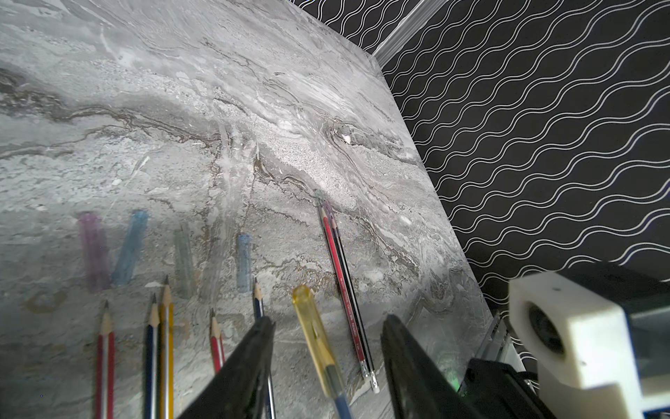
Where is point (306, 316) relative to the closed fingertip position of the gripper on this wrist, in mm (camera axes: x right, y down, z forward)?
(-22, 53, 123)

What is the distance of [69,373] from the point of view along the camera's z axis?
0.408ft

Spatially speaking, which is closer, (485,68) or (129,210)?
(129,210)

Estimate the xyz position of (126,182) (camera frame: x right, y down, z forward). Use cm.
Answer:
(-15.1, -1.1, 17.3)

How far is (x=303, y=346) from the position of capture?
0.213 metres

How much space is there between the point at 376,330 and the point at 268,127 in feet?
0.867

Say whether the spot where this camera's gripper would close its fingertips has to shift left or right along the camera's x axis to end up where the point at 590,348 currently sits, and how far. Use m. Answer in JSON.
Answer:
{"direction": "right", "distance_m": 0.095}

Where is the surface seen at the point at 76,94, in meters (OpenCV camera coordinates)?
(-0.189, -0.072, 0.174)

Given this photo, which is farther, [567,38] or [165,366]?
[567,38]

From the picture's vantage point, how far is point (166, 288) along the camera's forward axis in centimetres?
16.2

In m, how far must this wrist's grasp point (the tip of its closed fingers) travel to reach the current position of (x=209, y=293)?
0.127

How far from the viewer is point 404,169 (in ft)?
1.676

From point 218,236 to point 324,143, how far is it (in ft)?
0.681

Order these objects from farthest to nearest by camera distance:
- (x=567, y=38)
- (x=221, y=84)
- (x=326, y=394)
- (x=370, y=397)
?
(x=567, y=38) > (x=221, y=84) > (x=370, y=397) > (x=326, y=394)

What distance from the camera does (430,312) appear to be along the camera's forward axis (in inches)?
14.41

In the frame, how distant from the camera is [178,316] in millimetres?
163

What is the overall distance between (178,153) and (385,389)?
0.305 metres

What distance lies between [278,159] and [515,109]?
1.717 feet

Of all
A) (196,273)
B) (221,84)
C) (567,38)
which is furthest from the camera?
(567,38)

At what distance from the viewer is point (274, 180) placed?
265 mm

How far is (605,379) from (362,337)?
20.1 cm

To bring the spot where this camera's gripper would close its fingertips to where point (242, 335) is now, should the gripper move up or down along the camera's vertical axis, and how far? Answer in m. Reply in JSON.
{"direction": "down", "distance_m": 0.051}

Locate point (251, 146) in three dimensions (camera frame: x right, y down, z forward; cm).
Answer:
(-8.8, -5.4, 26.2)

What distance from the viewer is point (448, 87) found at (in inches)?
23.51

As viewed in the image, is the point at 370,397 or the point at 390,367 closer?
the point at 390,367

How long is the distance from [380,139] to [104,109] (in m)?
0.419

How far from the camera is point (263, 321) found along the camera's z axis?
0.291 ft
